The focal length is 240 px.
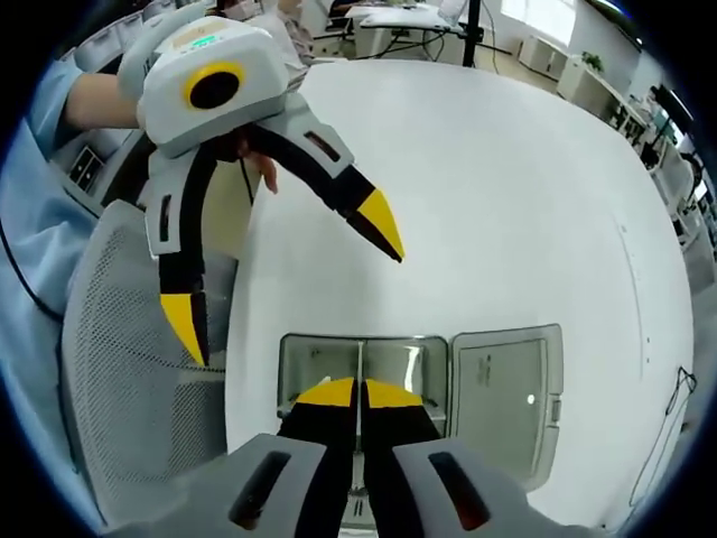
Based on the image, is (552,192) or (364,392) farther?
(552,192)

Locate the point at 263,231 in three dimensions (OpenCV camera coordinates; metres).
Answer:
(-0.105, -0.047, 0.243)

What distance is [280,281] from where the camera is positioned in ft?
0.724

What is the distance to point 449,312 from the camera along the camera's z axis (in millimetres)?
197

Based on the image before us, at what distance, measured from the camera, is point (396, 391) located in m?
0.094

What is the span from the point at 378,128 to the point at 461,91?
0.233 metres

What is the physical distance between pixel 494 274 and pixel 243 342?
0.252m

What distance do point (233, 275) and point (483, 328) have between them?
25.7 cm

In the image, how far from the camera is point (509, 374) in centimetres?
15.0

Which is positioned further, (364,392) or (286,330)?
(286,330)

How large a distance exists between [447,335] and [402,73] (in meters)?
0.508

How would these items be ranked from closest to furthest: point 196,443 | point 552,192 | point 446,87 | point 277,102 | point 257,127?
point 277,102
point 257,127
point 196,443
point 552,192
point 446,87

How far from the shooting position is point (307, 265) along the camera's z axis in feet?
0.735

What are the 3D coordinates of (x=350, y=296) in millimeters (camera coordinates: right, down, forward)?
(-9, 19, 210)

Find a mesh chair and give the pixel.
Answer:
(124, 370)

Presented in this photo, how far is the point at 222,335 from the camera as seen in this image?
0.221 metres

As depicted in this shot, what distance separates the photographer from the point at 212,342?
211 millimetres

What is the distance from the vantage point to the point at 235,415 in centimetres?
17.7

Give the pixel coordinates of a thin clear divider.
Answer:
(359, 363)
